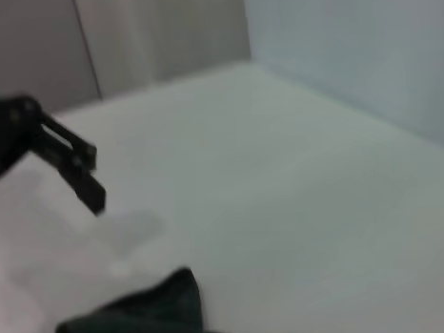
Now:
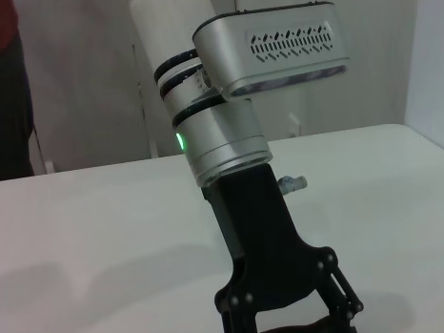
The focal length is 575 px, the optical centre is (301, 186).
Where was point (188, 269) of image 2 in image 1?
[8, 257]
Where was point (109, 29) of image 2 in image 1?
out of view
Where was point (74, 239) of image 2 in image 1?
out of view
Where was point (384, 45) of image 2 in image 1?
out of view
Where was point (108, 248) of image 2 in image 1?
out of view
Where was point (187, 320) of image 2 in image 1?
[9, 313]
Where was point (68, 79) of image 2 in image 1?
out of view
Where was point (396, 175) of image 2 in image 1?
[245, 113]
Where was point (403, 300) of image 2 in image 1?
[261, 236]
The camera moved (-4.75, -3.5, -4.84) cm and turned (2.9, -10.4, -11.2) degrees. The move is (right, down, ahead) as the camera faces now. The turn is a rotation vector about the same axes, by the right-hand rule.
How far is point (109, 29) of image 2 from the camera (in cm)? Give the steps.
Match in image 1: out of view, so can't triangulate
Depth by eye ≈ 177.1 cm
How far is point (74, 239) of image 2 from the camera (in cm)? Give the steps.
Match in image 1: out of view, so can't triangulate
Depth by eye ≈ 57.5 cm
